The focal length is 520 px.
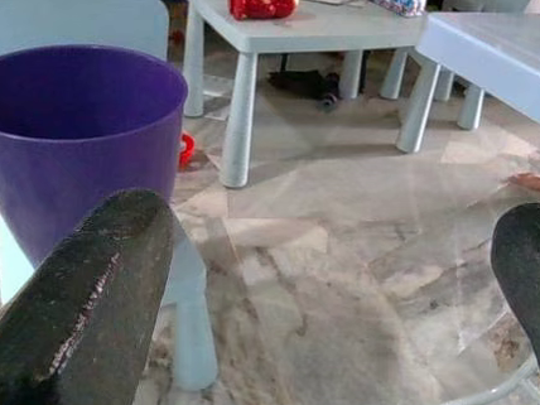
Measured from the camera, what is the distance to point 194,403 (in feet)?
3.299

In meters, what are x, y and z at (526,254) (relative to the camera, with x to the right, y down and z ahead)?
(0.048, 0.010, 0.092)

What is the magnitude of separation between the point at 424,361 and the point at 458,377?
0.255 feet

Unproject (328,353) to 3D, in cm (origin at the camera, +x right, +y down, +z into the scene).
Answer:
(12.8, 32.8, 112.1)

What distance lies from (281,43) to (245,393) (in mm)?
858

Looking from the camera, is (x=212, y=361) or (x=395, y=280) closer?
(x=212, y=361)

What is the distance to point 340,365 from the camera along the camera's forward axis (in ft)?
3.614

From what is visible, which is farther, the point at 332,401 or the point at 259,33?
the point at 259,33

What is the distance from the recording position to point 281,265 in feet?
4.326

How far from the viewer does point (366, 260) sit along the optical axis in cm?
136.5

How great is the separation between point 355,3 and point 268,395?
127.9 centimetres

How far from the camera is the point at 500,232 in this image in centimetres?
10.6

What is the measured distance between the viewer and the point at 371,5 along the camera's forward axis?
5.599 ft

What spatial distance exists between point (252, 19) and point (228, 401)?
38.78 inches

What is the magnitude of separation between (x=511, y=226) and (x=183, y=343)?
3.017 feet

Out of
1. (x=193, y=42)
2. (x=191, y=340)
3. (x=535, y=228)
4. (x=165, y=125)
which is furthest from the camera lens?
(x=193, y=42)

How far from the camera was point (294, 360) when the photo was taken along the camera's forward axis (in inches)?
43.30

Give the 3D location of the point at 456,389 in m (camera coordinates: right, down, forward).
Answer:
(0.396, 0.397, 1.082)

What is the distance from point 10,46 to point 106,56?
164mm

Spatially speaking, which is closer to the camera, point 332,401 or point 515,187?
point 332,401

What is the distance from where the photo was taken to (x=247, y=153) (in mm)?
1509

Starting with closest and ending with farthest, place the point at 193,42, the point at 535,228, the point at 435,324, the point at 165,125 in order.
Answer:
the point at 535,228
the point at 165,125
the point at 435,324
the point at 193,42

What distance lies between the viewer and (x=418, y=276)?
52.45 inches
